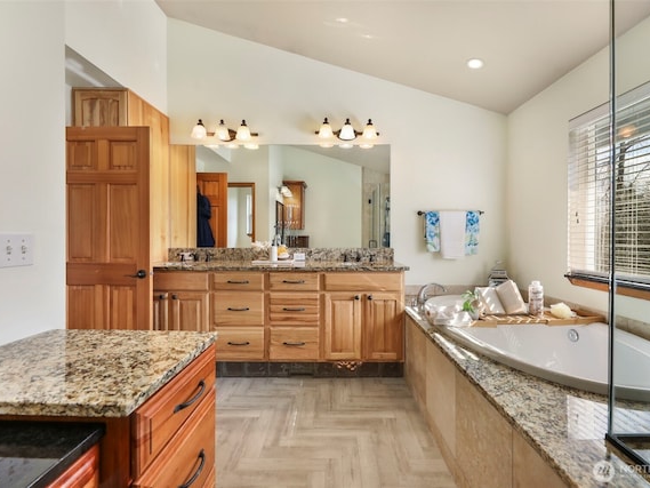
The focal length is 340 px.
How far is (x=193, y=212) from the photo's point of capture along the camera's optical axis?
3189mm

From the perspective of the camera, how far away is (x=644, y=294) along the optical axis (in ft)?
3.95

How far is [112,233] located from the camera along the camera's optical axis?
2.47m

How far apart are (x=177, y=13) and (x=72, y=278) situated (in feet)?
7.79

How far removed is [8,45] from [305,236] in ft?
7.84

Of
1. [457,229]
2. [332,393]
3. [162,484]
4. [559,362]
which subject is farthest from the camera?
[457,229]

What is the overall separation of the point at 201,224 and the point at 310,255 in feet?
3.49

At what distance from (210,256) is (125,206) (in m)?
0.91

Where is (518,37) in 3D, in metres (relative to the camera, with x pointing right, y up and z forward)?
(1.22, 1.30, 2.09)

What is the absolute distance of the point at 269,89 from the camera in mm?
3118

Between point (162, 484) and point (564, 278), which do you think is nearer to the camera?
point (162, 484)

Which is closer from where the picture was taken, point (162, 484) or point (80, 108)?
point (162, 484)

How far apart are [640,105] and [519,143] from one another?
6.04 ft

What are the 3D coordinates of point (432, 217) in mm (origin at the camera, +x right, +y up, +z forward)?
(975, 238, 3026)

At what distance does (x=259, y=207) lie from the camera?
3192 mm

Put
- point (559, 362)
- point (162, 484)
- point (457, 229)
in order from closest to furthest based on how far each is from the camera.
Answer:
point (162, 484) < point (559, 362) < point (457, 229)

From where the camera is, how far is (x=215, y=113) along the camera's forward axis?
3.15 meters

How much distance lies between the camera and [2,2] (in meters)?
0.98

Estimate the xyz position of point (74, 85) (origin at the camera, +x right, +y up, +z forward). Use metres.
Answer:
(-1.87, 1.19, 2.56)

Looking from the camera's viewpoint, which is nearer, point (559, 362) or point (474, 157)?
point (559, 362)

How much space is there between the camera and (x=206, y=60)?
3116mm

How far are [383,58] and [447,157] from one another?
3.36ft

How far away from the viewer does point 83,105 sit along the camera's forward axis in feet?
8.51
